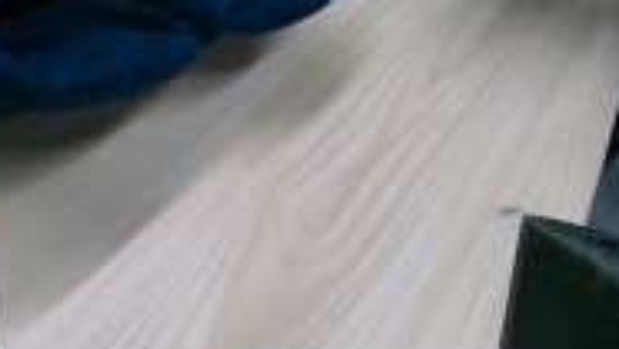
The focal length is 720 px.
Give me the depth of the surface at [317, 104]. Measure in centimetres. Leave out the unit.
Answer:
23.8
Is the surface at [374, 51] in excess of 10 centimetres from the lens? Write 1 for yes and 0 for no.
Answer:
1
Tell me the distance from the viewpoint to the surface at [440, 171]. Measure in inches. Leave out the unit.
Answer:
9.5
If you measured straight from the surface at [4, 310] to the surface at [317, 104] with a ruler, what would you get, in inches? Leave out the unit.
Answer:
5.0
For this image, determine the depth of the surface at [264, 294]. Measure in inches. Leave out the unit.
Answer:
6.9
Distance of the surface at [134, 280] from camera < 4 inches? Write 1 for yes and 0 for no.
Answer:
0
